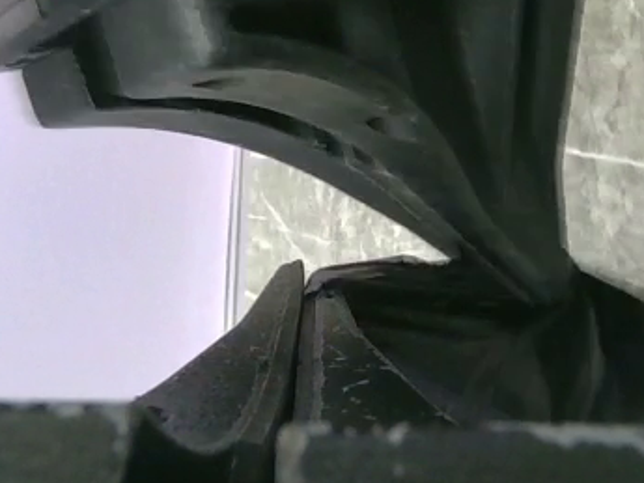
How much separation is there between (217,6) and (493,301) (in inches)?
4.25

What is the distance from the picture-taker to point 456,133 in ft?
0.43

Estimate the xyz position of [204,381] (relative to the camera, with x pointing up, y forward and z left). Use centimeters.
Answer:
(-1.7, 9.0, 1.4)

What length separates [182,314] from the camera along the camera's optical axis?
764 millimetres

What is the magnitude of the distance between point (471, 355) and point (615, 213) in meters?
0.35

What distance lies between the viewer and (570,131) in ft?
1.69

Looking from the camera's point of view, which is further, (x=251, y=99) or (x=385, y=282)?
(x=385, y=282)

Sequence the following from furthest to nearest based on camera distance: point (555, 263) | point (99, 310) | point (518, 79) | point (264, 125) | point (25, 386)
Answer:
1. point (99, 310)
2. point (25, 386)
3. point (555, 263)
4. point (518, 79)
5. point (264, 125)

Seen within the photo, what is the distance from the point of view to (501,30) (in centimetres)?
13.4

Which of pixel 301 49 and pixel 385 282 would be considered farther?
pixel 385 282

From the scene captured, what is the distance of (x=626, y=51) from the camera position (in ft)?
1.61

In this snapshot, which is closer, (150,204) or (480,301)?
(480,301)

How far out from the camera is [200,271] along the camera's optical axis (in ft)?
2.58

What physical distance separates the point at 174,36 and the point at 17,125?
2.065 ft

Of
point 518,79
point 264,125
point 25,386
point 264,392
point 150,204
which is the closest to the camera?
point 264,392

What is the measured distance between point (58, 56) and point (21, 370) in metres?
0.59

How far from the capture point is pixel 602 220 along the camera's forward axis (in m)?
0.49

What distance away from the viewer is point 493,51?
0.14 m

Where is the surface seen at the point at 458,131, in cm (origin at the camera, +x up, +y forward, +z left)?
(2.0, 13.2, -2.5)

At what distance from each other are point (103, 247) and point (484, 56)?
0.62 meters

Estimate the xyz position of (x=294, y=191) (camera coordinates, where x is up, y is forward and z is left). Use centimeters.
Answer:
(5.1, 72.8, 2.7)

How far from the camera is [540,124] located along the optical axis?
151 millimetres

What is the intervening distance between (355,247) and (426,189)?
523mm
